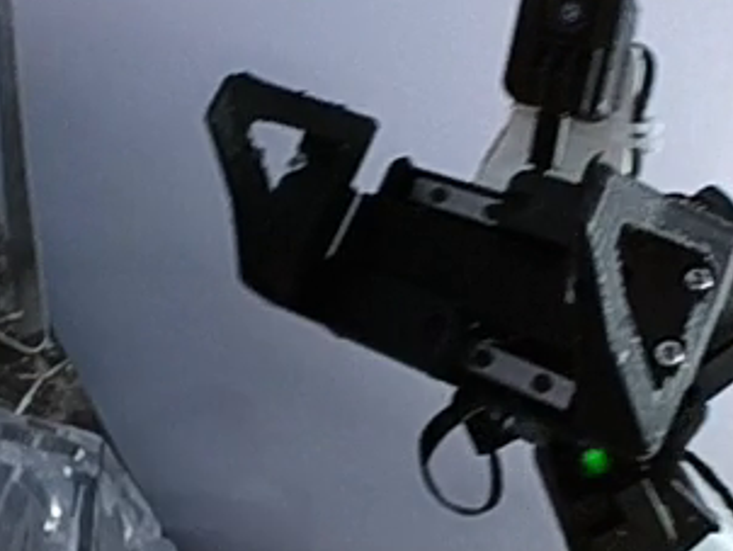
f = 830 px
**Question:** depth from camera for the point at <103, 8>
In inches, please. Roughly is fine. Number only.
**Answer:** 23

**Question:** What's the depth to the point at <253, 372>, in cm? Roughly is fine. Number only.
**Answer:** 63

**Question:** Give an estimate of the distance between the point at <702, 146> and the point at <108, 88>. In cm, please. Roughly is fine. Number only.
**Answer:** 45

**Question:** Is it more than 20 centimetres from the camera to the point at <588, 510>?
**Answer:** yes

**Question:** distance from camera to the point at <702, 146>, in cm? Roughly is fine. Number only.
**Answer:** 59

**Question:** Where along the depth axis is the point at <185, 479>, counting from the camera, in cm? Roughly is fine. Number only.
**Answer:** 65

